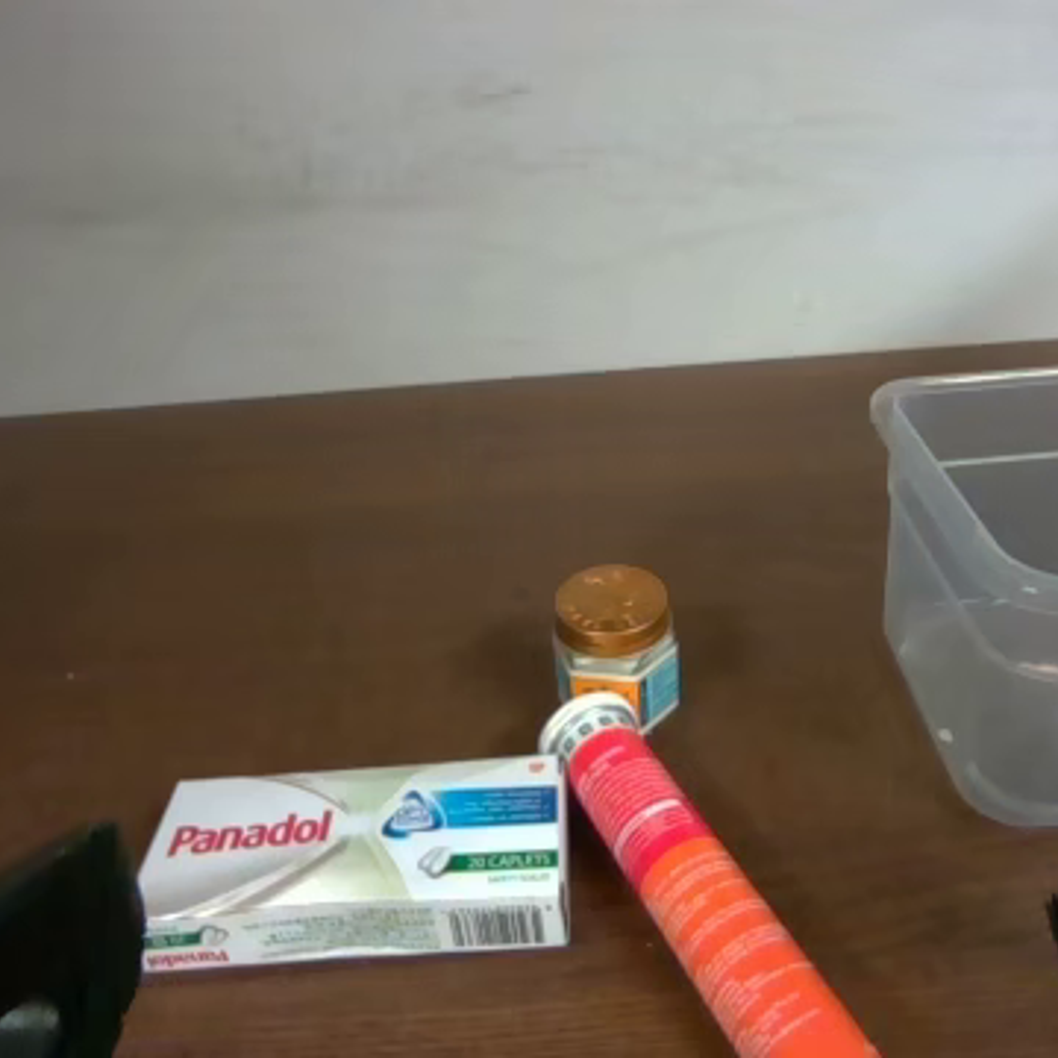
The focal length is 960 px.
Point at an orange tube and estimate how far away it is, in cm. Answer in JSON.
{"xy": [786, 988], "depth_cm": 22.5}
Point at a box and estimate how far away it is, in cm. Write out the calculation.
Pixel: (380, 862)
Edges: (348, 771), (359, 953)
Apparent span = sqrt((359 - 348)^2 + (953 - 771)^2) = 182 px
Real span ≈ 5.2 cm
Depth = focal length * real span / apparent span = 960 * 5.2 / 182 = 27.4 cm
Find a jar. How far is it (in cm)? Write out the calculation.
Pixel: (615, 645)
Edges: (557, 652), (674, 642)
Apparent span = sqrt((674 - 557)^2 + (652 - 642)^2) = 117 px
Real span ≈ 4.0 cm
Depth = focal length * real span / apparent span = 960 * 4.0 / 117 = 32.8 cm
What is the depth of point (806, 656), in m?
0.372
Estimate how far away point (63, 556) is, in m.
0.471
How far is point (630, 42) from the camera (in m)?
0.528
